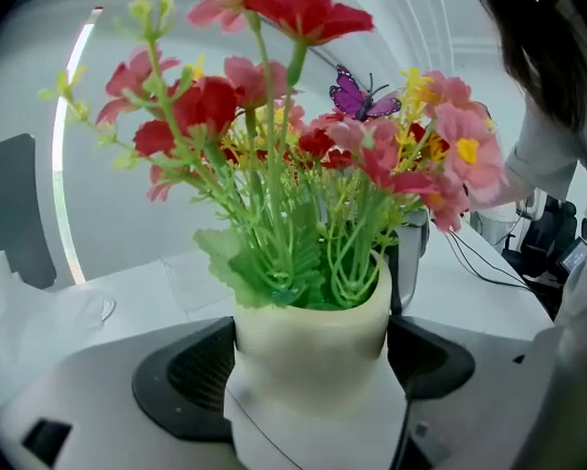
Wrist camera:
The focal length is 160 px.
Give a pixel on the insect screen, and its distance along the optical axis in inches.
I don't see the insect screen anywhere in the frame.
